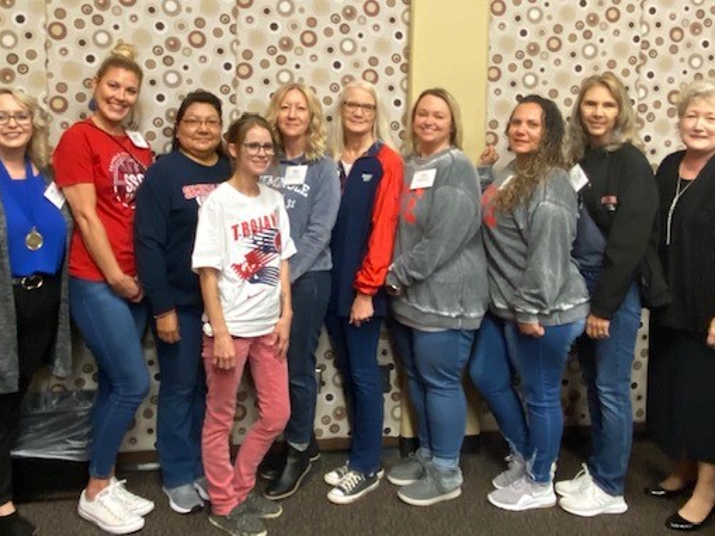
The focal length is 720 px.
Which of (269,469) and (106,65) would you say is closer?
(106,65)

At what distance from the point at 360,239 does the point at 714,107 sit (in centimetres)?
129

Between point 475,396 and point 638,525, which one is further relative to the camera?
point 475,396

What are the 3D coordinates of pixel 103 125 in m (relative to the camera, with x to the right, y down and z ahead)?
(-0.88, -0.49, 2.45)

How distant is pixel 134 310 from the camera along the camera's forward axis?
255 cm

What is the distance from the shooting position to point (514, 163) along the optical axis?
263 cm

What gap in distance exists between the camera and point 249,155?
7.64 feet

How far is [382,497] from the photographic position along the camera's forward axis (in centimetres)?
279

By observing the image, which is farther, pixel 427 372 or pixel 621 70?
pixel 621 70

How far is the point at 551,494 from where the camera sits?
2755mm

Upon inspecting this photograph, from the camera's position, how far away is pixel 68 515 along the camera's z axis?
2.59 m

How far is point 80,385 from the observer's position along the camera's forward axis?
2905 millimetres

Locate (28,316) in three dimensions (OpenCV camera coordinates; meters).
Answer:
(-1.10, 0.16, 2.37)

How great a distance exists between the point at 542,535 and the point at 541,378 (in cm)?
55

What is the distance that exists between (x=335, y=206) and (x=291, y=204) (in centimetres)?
16

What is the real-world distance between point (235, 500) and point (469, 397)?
118 centimetres

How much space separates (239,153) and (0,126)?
2.55ft

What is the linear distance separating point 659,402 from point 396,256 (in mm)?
1141

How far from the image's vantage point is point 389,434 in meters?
3.21

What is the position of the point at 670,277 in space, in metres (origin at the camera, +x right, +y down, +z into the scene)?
(1.11, 0.03, 2.57)

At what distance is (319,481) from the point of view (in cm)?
291
